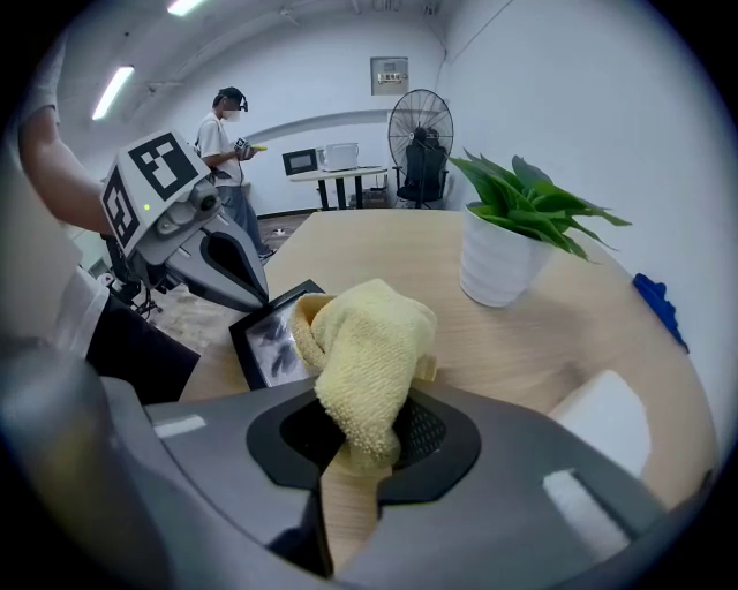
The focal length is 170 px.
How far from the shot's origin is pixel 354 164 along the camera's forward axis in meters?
1.431

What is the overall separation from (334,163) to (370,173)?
35.5 cm

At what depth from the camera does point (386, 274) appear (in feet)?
0.764

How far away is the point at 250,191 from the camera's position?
2470mm

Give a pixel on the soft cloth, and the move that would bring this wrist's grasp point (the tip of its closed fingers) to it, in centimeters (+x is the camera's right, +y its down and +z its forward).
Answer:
(368,339), offset (0.6, -3.2, -3.1)

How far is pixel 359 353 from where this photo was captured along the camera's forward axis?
2.90 inches

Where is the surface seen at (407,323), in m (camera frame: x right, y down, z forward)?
(0.019, 0.016, 0.086)

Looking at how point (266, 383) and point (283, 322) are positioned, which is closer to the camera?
point (266, 383)

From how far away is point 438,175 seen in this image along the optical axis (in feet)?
5.810

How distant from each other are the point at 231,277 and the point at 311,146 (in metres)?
2.972

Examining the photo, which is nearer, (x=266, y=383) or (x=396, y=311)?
(x=396, y=311)

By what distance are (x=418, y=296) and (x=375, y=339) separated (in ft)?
0.449

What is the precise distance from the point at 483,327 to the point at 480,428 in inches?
5.50

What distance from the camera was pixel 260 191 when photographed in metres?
2.489

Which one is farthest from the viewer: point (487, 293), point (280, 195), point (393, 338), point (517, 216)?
point (280, 195)

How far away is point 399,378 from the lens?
7.4cm

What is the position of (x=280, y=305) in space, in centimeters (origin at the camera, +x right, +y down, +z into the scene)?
(-10.4, 1.8, 18.8)

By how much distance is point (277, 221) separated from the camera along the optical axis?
262.9 centimetres
